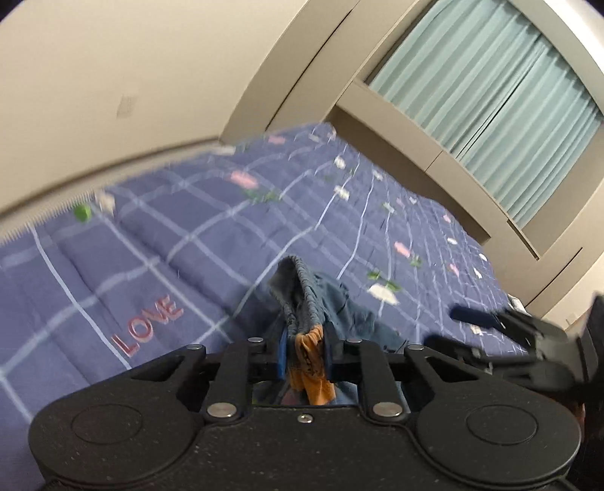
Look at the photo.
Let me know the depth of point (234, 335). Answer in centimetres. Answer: About 19 cm.
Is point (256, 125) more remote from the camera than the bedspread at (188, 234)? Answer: Yes.
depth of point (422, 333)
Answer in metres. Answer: About 0.35 m.
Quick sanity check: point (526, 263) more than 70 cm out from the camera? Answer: Yes.
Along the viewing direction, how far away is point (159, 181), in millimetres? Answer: About 262 mm.
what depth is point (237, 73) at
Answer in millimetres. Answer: About 1358 mm.
